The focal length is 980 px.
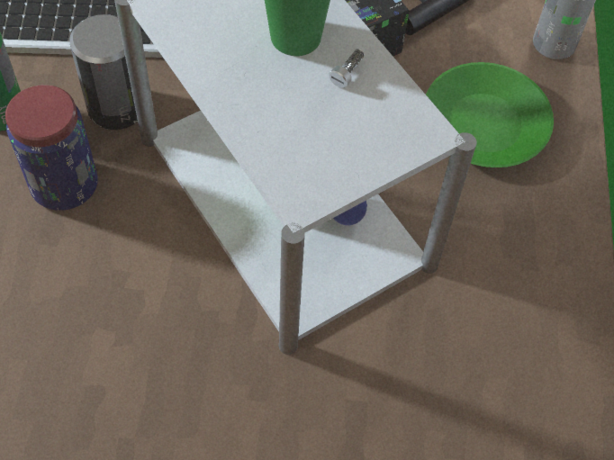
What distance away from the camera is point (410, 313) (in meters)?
0.998

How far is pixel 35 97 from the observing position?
957 mm

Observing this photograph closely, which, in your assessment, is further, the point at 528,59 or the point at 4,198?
the point at 528,59

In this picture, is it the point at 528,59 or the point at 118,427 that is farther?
the point at 528,59

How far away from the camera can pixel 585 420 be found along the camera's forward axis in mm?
947

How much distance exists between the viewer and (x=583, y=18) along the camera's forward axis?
1.112 metres

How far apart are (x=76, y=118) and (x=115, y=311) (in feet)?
0.642

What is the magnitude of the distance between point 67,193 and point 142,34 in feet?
0.786

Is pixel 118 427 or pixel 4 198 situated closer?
pixel 118 427

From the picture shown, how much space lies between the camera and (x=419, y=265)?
1015 mm

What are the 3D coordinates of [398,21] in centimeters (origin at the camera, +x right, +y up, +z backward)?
(10.4, 23.7, -111.3)

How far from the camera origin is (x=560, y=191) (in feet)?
3.541

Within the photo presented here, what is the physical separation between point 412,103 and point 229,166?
283mm

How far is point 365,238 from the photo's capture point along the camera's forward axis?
3.378 feet

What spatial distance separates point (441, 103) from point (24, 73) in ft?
1.575

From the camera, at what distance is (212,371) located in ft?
3.151

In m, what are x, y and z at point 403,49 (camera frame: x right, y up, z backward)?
(0.116, 0.217, -1.174)

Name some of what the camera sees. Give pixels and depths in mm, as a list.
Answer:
- can (103,72): 1009 mm
- cup (297,10): 812 mm
- bolt (344,71): 844 mm
